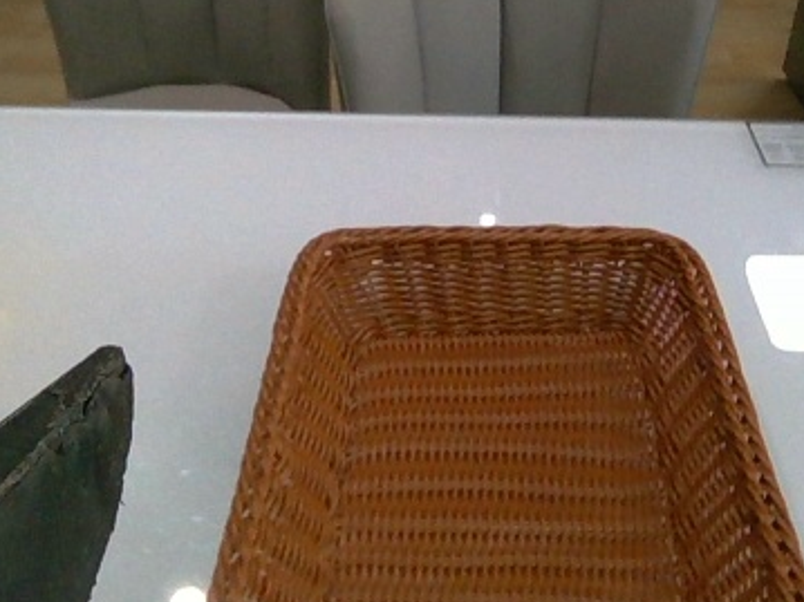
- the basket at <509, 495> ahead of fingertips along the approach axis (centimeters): 24
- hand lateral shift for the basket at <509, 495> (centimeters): 3 to the right
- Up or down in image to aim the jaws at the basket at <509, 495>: down
